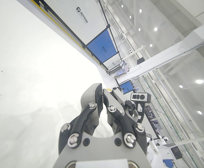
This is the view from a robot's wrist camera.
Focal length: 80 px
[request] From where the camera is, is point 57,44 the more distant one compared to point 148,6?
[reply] No
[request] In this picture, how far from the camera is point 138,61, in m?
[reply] ~4.18 m
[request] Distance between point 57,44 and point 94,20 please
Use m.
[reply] ~1.96 m
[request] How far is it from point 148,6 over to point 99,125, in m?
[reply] ~5.01 m
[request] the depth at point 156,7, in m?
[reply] ~2.99 m
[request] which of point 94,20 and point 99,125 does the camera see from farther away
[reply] Point 94,20
